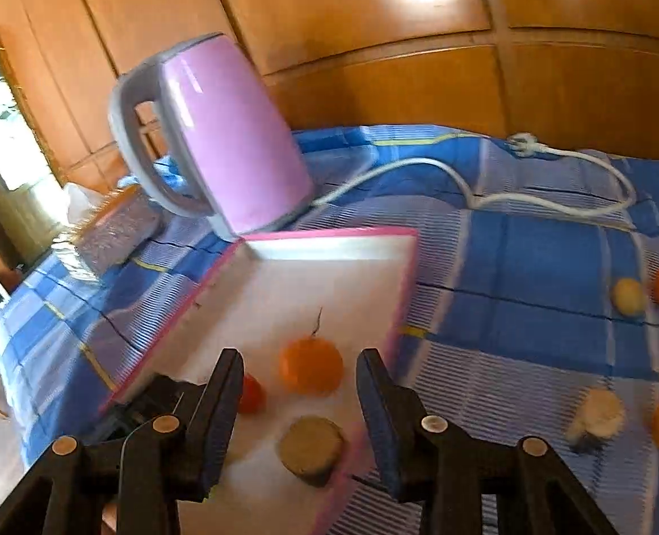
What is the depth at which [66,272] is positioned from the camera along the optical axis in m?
0.58

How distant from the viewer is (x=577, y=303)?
0.689ft

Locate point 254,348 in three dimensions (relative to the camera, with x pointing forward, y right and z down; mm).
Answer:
(264, -58, 64)

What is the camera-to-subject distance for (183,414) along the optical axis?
0.08 m

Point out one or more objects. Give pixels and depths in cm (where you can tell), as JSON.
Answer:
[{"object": "brownish round fruit", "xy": [311, 447], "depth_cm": 15.9}, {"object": "small yellow fruit", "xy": [629, 297]}, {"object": "pale round fruit", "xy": [599, 416]}]

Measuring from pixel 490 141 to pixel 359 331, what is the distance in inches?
12.17

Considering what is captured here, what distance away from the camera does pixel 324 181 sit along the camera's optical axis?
0.47 m

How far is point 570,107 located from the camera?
1.085ft

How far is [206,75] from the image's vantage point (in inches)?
11.91

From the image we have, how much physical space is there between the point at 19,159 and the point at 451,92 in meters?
4.35

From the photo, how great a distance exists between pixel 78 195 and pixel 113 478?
1.801 ft

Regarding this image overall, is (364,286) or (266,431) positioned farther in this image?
(364,286)

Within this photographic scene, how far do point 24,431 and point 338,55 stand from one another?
0.64 meters

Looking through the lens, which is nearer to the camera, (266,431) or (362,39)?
(266,431)

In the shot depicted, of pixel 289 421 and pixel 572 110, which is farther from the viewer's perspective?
pixel 572 110

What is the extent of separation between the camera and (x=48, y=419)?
25.3cm

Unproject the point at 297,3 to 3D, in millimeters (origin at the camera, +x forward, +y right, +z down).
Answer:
(391, -36, -377)

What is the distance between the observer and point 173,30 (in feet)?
1.60
